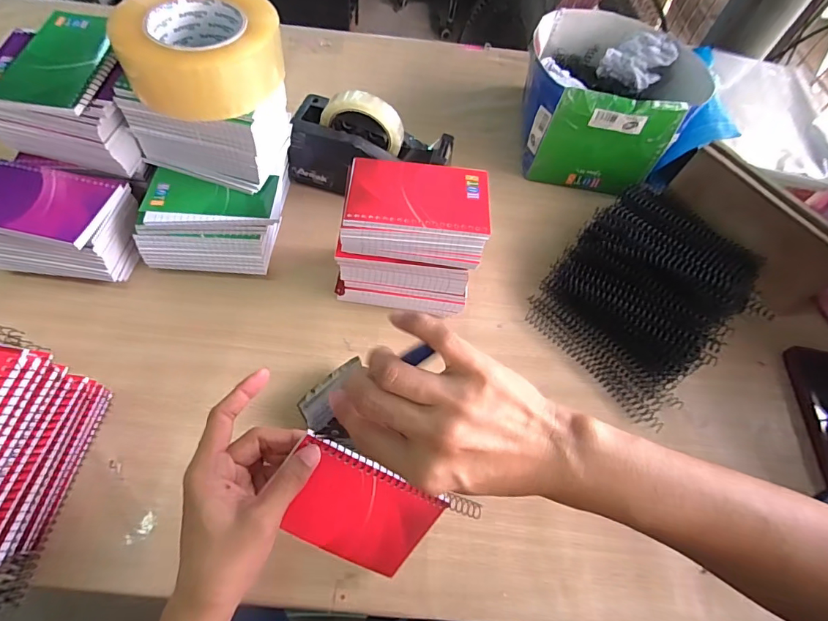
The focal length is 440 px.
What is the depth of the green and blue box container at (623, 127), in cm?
61.8
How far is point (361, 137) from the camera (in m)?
0.510
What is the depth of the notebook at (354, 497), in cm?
33.0
